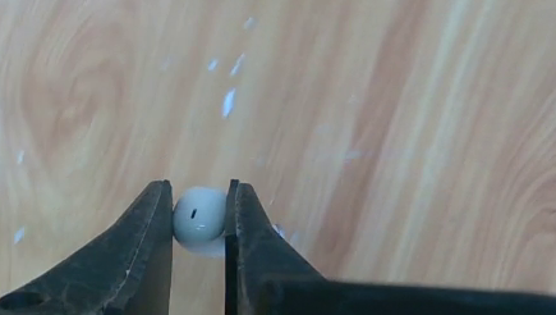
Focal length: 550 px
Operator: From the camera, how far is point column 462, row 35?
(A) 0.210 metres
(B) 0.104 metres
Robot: (A)
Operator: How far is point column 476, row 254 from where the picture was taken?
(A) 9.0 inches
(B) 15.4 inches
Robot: (A)
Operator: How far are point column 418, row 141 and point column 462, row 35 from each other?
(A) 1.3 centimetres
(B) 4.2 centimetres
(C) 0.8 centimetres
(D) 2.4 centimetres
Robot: (B)
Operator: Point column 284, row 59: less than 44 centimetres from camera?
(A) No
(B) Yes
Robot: (B)
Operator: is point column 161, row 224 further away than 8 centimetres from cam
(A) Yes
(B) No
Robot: (A)
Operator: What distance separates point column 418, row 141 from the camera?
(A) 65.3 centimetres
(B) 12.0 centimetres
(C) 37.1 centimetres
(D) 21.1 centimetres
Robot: (D)
